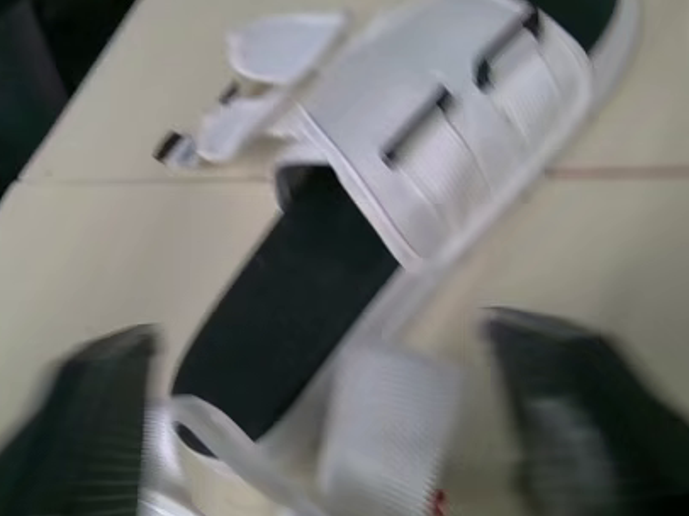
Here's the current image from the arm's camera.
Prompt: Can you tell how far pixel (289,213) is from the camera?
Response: 30.7 cm

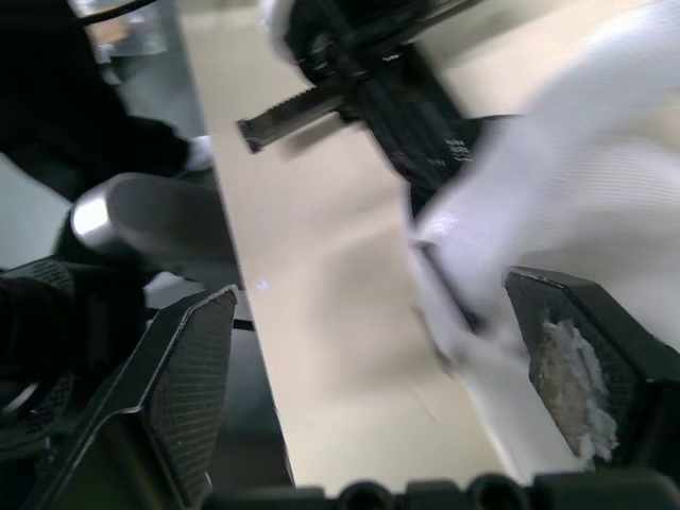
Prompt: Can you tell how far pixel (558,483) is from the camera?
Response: 5.1 cm

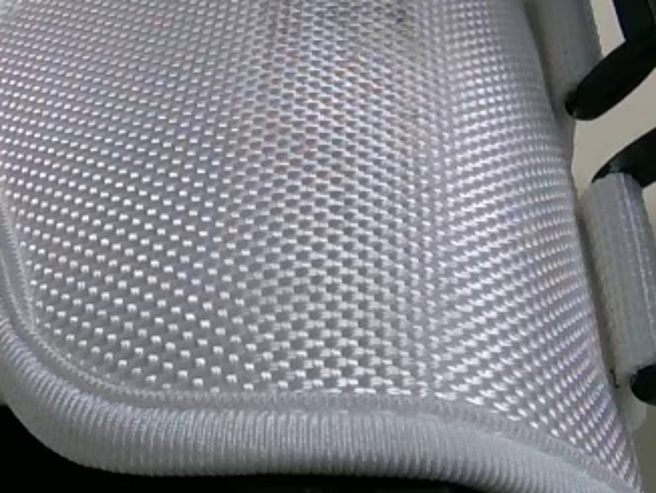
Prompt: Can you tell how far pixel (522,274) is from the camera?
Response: 8.5 cm

